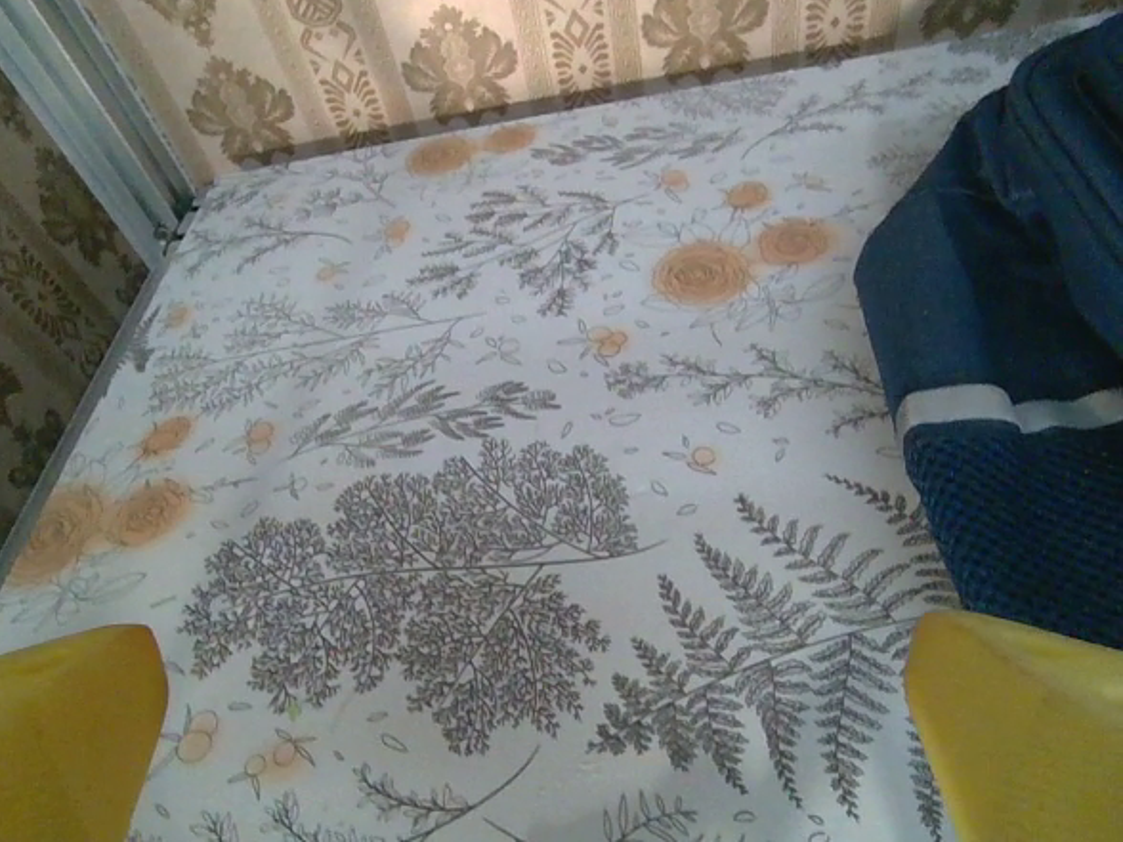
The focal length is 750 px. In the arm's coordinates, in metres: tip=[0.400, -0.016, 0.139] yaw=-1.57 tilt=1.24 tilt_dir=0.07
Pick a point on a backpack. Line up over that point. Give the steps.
Backpack: pixel (1028, 308)
Spot straight below the gripper: below the picture
Error right in the picture ≈ 0.133 m
Error up in the picture ≈ 0.125 m
Picture right, in the arm's axes = (cos(yaw), sin(yaw)) = (cos(-1.57), sin(-1.57)) = (0.001, -1.000)
Picture up, in the arm's axes = (-sin(yaw), cos(yaw)) = (1.000, 0.001)
Move = error right × picture right + error up × picture up = 0.133 × (0.001, -1.000) + 0.125 × (1.000, 0.001) = (0.125, -0.133) m
Goal = tip + move = (0.400, -0.016) + (0.125, -0.133) = (0.525, -0.149) m
Length of the move = √(0.125² + (-0.133)²) = 0.183 m
Lined up to begin with (within 0.02 m)? 0.183 ≥ 0.02, so no
